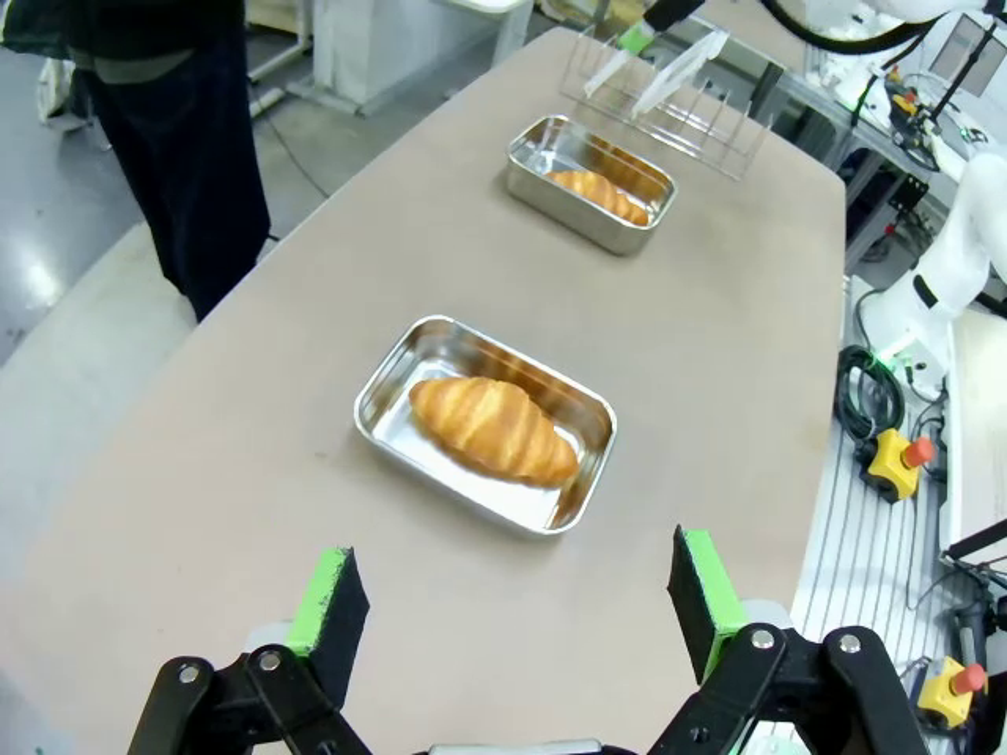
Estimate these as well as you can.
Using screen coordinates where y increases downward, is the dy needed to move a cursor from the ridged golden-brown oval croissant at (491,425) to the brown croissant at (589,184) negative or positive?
Negative.
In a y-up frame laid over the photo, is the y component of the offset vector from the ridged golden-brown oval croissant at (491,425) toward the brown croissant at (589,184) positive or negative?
Positive.
